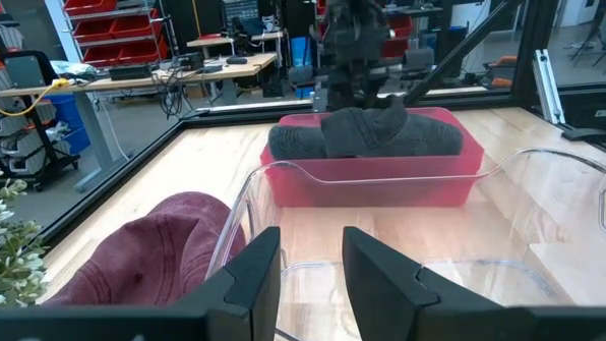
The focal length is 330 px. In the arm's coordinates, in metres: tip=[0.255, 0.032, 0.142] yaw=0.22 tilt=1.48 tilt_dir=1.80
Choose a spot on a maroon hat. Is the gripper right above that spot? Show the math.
Maroon hat: pixel (145, 268)
Where the gripper would land: below the picture
Error right in the picture ~ -0.149 m
Error up in the picture ~ 0.150 m
Picture right, in the arm's axes = (cos(yaw), sin(yaw)) = (cos(0.22), sin(0.22)) = (0.976, 0.218)
Picture up, in the arm's axes = (-sin(yaw), cos(yaw)) = (-0.218, 0.976)
Move = error right * picture right + error up * picture up = -0.149 * (0.976, 0.218) + 0.150 * (-0.218, 0.976) = (-0.178, 0.114) m
New position = tip + move = (0.255, 0.032) + (-0.178, 0.114) = (0.077, 0.146) m
Distance to move = sqrt((-0.178)**2 + 0.114**2) = 0.211 m
Lined up (within 0.02 m)? 0.211 >= 0.02, so no
